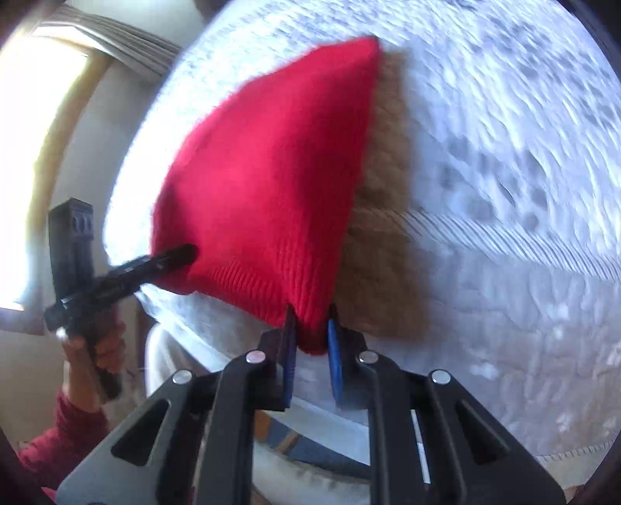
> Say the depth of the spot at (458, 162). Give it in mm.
I'd say 141 mm.
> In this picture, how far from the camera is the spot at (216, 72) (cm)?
About 39.0 cm.
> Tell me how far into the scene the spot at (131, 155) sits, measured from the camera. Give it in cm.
57.6 cm from the camera.
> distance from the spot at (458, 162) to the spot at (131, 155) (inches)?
Straight line: 34.2 in.
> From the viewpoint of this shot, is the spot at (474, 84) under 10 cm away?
No.
